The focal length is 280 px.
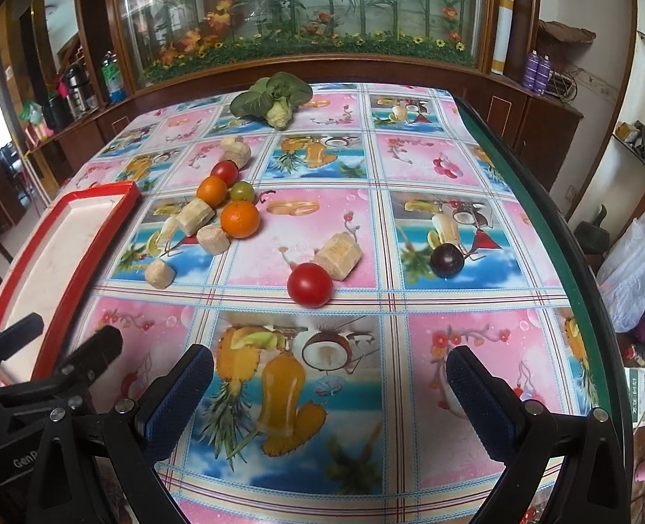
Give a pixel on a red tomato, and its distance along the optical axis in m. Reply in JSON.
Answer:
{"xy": [309, 285], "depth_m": 0.187}

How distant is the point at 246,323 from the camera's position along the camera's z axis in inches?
7.74

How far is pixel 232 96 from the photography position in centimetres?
49.6

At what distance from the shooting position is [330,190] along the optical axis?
0.949 feet

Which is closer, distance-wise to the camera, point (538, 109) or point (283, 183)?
point (283, 183)

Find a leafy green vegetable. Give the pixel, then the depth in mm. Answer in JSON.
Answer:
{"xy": [273, 99], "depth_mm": 379}

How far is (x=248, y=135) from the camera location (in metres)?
0.397

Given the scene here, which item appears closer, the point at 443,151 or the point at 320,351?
the point at 320,351

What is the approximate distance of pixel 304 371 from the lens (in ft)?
0.564

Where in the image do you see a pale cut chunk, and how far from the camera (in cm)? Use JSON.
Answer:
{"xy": [341, 255], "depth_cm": 20.3}

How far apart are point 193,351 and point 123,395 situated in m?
0.136

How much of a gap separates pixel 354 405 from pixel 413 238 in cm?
15.4

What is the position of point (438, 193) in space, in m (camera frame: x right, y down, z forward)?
(0.127, -0.076, 0.283)

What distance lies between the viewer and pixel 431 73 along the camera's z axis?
95.4 cm

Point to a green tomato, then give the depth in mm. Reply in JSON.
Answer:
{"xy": [241, 191], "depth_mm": 263}

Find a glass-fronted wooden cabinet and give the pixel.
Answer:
[302,12]

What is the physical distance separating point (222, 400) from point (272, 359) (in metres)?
0.045

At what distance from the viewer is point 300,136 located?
38.2 cm

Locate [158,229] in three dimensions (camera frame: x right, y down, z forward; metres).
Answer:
(-0.181, -0.037, 0.269)

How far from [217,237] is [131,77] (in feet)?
4.907

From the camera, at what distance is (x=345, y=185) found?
0.966ft

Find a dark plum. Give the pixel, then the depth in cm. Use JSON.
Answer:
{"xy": [447, 260], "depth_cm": 20.2}
